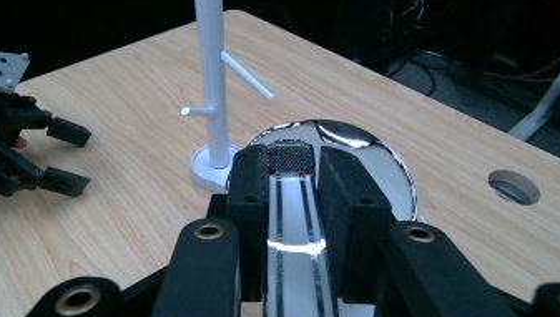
> Estimate the camera's range to the spot at (x=30, y=123).
A. 344 millimeters B. 34 millimeters C. 73 millimeters D. 159 millimeters
A. 344 millimeters
> Estimate the camera's range to the spot at (x=409, y=268).
A. 474 millimeters B. 124 millimeters C. 243 millimeters D. 64 millimeters
D. 64 millimeters
> Estimate the camera's range to the spot at (x=552, y=62).
A. 416 millimeters B. 3217 millimeters C. 823 millimeters D. 1627 millimeters
D. 1627 millimeters
> Estimate the camera's range to the spot at (x=253, y=307).
A. 567 millimeters B. 279 millimeters C. 138 millimeters
B. 279 millimeters
> Estimate the camera's range to the spot at (x=444, y=10).
A. 1797 millimeters B. 917 millimeters
A. 1797 millimeters
> Estimate the camera's range to the spot at (x=429, y=78).
A. 857 millimeters B. 1729 millimeters C. 1217 millimeters D. 2456 millimeters
B. 1729 millimeters
